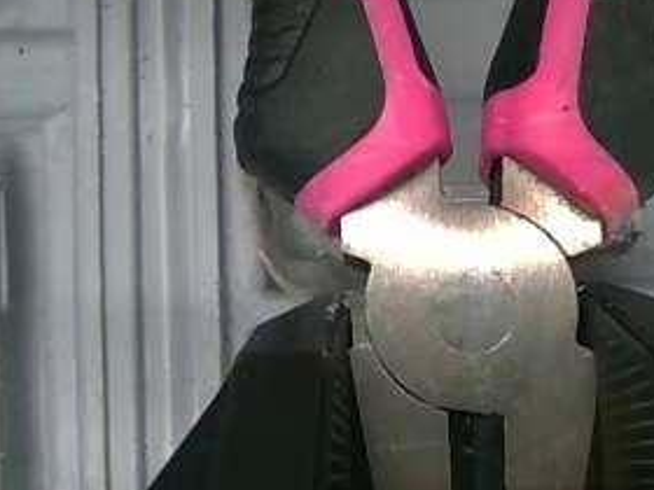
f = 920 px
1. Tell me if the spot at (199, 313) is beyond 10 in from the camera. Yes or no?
No
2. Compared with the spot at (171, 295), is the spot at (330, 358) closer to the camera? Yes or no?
Yes
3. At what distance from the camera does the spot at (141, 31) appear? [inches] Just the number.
5.2
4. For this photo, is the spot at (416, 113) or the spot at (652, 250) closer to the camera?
spot at (416, 113)
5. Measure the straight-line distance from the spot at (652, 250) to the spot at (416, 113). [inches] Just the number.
2.4
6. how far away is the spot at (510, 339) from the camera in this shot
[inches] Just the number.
3.4
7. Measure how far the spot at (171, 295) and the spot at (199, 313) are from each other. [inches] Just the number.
0.2
